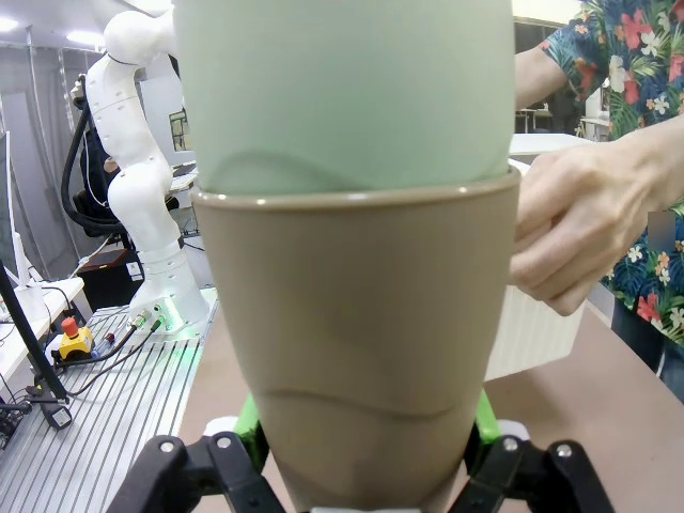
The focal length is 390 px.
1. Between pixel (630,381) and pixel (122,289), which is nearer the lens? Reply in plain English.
Pixel (630,381), by the look of it.
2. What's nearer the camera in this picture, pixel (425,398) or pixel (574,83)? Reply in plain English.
Pixel (425,398).
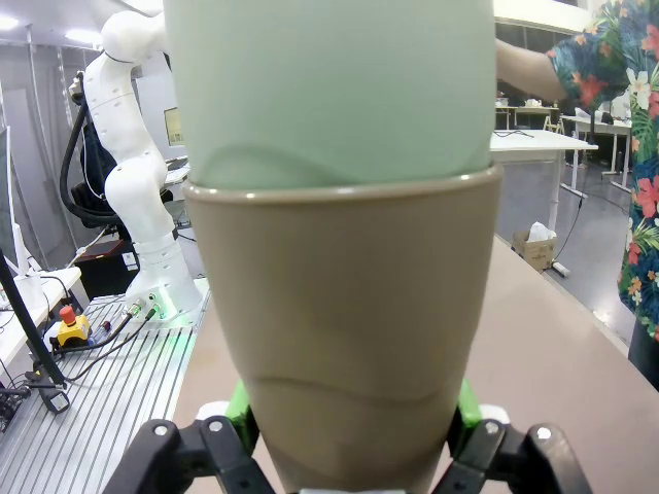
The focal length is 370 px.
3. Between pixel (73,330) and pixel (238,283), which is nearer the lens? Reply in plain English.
Pixel (238,283), by the look of it.
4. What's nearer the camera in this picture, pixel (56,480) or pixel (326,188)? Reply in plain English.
Pixel (326,188).
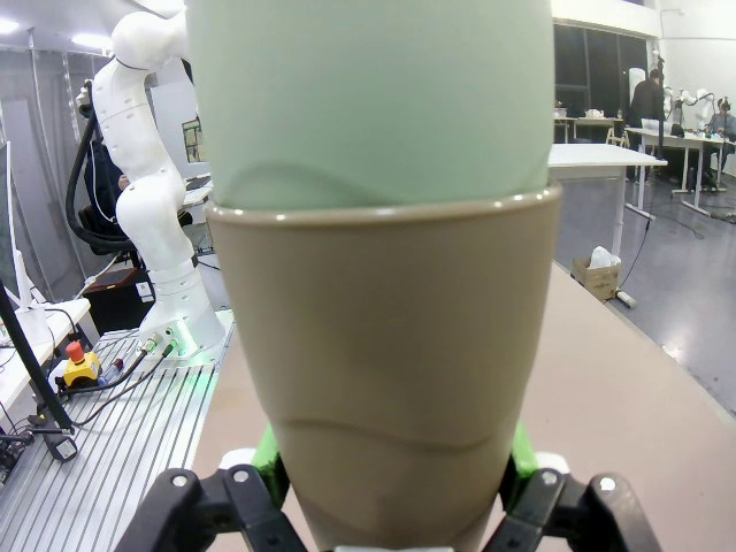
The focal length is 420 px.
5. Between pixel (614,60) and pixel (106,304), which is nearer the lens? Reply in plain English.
Pixel (106,304), by the look of it.
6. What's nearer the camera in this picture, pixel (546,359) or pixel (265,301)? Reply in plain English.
Pixel (265,301).
